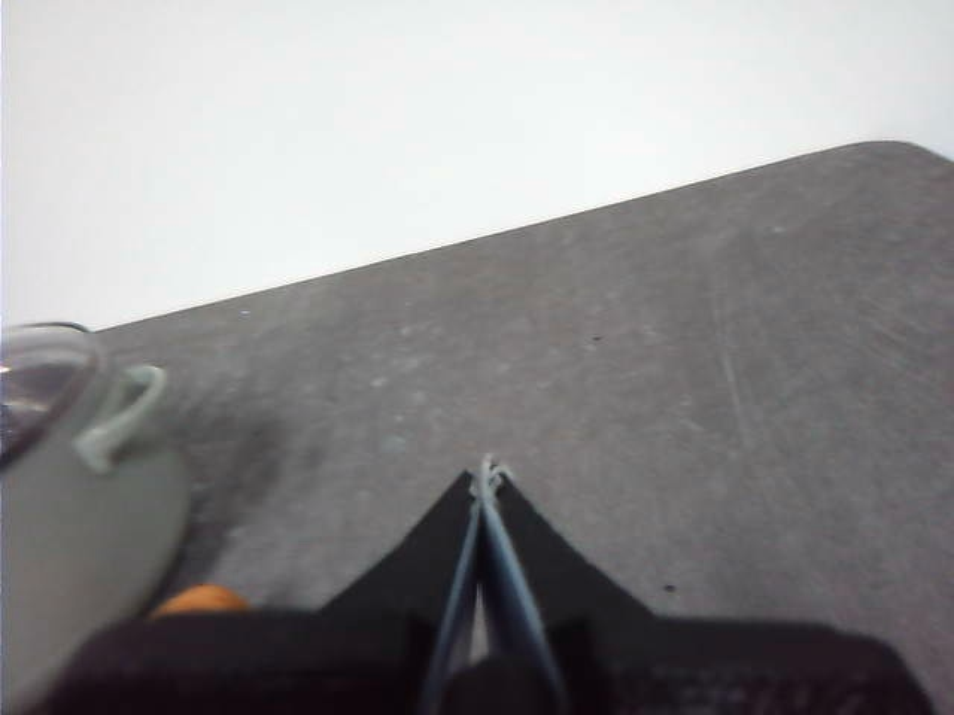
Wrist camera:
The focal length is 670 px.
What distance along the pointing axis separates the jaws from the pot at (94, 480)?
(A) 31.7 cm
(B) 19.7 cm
(B) 19.7 cm
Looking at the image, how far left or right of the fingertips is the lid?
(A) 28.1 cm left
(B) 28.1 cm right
(A) 28.1 cm left
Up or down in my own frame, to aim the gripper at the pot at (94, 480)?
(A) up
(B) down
(B) down
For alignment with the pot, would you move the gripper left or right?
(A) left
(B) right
(A) left
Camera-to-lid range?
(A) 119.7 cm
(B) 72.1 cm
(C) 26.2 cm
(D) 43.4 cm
(D) 43.4 cm
